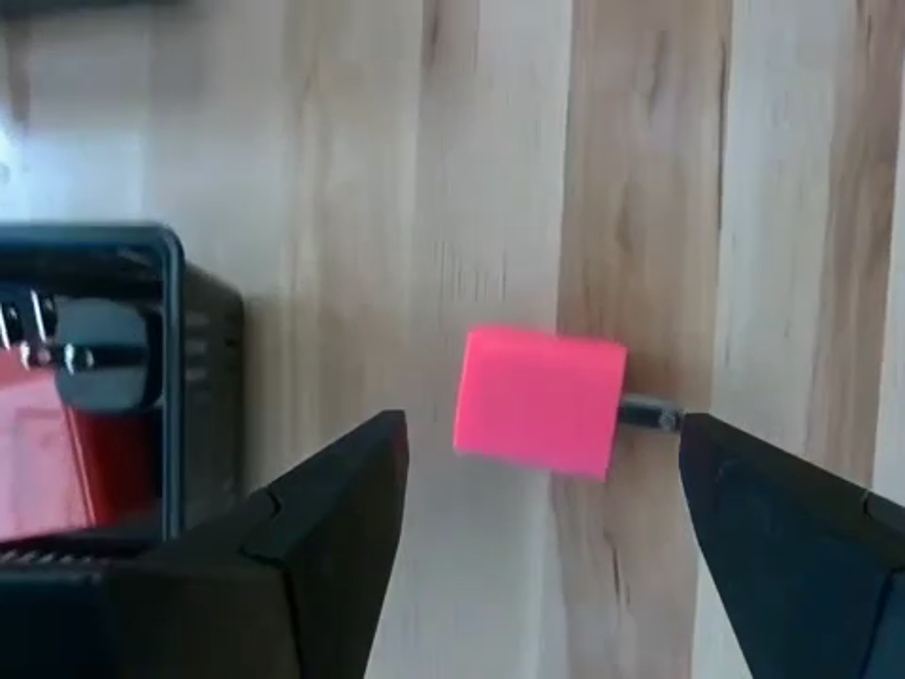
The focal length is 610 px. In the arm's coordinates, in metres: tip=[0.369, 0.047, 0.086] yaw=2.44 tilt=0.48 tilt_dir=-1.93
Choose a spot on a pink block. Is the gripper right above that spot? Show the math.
Pink block: pixel (540, 395)
Spot straight below the gripper: (556, 439)
Gap right in the picture ≈ -0.005 m
Gap up in the picture ≈ 0.010 m
Picture right, in the arm's axes = (cos(yaw), sin(yaw)) = (cos(2.44), sin(2.44)) = (-0.764, 0.645)
Picture up, in the arm's axes = (-sin(yaw), cos(yaw)) = (-0.645, -0.764)
Move = gap right × picture right + gap up × picture up = -0.005 × (-0.764, 0.645) + 0.010 × (-0.645, -0.764) = (-0.003, -0.011) m
Target = tip + move = (0.369, 0.047) + (-0.003, -0.011) = (0.366, 0.036) m
Distance to move = √((-0.003)² + (-0.011)²) = 0.011 m
Lined up (within 0.02 m)? 0.011 < 0.02, so yes
